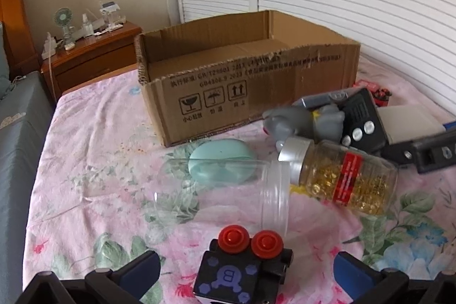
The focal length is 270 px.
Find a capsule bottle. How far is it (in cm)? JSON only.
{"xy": [343, 177], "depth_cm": 18.2}
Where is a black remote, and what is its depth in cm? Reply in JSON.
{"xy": [363, 122], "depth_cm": 22.5}
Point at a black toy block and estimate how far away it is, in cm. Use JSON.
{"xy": [241, 274], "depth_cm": 14.7}
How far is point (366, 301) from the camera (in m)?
0.073
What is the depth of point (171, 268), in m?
0.180
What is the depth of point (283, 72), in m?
0.254
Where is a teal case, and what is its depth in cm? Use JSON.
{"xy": [222, 165], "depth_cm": 22.0}
